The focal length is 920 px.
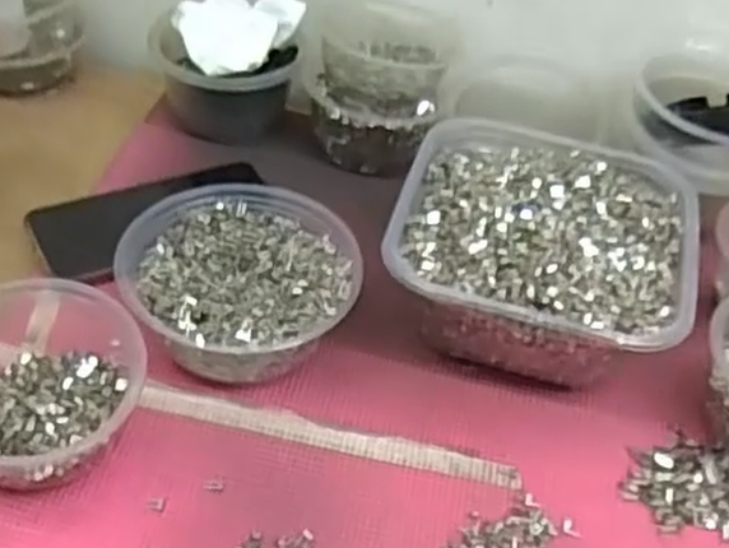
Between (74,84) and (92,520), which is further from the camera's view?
(74,84)

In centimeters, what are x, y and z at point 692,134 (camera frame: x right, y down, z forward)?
(21.1, -9.0, 59.5)

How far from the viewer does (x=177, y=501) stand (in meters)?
0.467

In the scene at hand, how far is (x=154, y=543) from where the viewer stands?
45.0 cm

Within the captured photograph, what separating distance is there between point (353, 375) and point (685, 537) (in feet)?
0.654

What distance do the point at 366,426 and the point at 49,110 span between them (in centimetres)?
38.4

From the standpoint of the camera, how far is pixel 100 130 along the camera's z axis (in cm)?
71.0

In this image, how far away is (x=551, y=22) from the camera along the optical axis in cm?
66.8

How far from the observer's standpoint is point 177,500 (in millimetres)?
467

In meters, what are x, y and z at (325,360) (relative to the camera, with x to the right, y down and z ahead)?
(-0.023, 0.051, 0.543)

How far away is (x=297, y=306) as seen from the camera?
0.502 metres

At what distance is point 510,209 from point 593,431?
0.137 metres

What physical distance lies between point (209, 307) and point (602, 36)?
1.181 feet

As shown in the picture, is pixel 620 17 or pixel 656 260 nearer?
pixel 656 260

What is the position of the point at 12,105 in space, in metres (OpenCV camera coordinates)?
(-0.273, -0.131, 0.707)

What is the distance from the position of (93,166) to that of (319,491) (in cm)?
33.1

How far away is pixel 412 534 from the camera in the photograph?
1.536 feet

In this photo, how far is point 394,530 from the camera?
47.0cm

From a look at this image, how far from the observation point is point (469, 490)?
1.607 feet

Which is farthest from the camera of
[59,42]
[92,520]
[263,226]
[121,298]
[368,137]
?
[59,42]

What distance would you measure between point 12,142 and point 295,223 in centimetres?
25.8

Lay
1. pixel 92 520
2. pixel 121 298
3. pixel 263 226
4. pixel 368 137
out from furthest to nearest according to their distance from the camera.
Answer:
pixel 368 137
pixel 263 226
pixel 121 298
pixel 92 520

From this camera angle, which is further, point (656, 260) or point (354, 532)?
point (656, 260)
